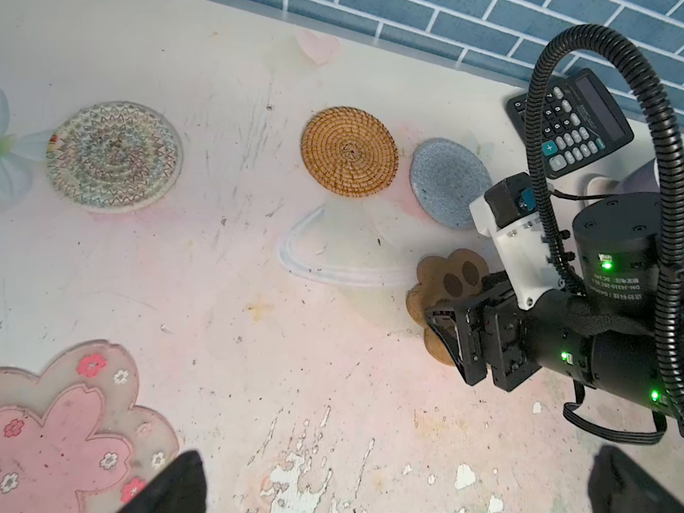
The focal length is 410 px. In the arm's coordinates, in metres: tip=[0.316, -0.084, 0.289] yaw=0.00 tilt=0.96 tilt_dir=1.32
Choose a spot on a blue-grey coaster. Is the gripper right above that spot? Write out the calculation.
Blue-grey coaster: pixel (450, 178)
Where the gripper would land: (275, 450)
Offset right in the image ≈ 0.169 m
Offset up in the image ≈ 0.263 m
Image right, in the arm's axes = (cos(yaw), sin(yaw)) = (cos(0.00), sin(0.00)) = (1.000, 0.000)
Image up, in the arm's axes = (-sin(yaw), cos(yaw)) = (0.000, 1.000)
Move = offset right × image right + offset up × image up = 0.169 × (1.000, 0.000) + 0.263 × (0.000, 1.000) = (0.169, 0.263) m
Goal = tip + move = (0.316, -0.084) + (0.169, 0.263) = (0.485, 0.179) m
Distance to move = √(0.169² + 0.263²) = 0.313 m
Lined up (within 0.02 m)? 0.313 ≥ 0.02, so no
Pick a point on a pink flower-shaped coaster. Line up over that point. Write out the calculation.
Pink flower-shaped coaster: pixel (43, 450)
Where the gripper would land: (275, 450)
Offset right in the image ≈ -0.155 m
Offset up in the image ≈ 0.003 m
Image right, in the arm's axes = (cos(yaw), sin(yaw)) = (cos(0.00), sin(0.00)) = (1.000, 0.000)
Image up, in the arm's axes = (-sin(yaw), cos(yaw)) = (0.000, 1.000)
Move = offset right × image right + offset up × image up = -0.155 × (1.000, 0.000) + 0.003 × (0.000, 1.000) = (-0.155, 0.003) m
Goal = tip + move = (0.316, -0.084) + (-0.155, 0.003) = (0.161, -0.081) m
Distance to move = √((-0.155)² + 0.003²) = 0.155 m
Lined up before the move (within 0.02 m)? 0.155 ≥ 0.02, so no
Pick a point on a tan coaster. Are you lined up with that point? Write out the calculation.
Tan coaster: pixel (347, 147)
Where the gripper would land: (275, 450)
Offset right in the image ≈ 0.045 m
Offset up in the image ≈ 0.275 m
Image right, in the arm's axes = (cos(yaw), sin(yaw)) = (cos(0.00), sin(0.00)) = (1.000, 0.000)
Image up, in the arm's axes = (-sin(yaw), cos(yaw)) = (0.000, 1.000)
Move = offset right × image right + offset up × image up = 0.045 × (1.000, 0.000) + 0.275 × (0.000, 1.000) = (0.045, 0.275) m
Goal = tip + move = (0.316, -0.084) + (0.045, 0.275) = (0.361, 0.191) m
Distance to move = √(0.045² + 0.275²) = 0.279 m
Lined up (within 0.02 m)? 0.279 ≥ 0.02, so no
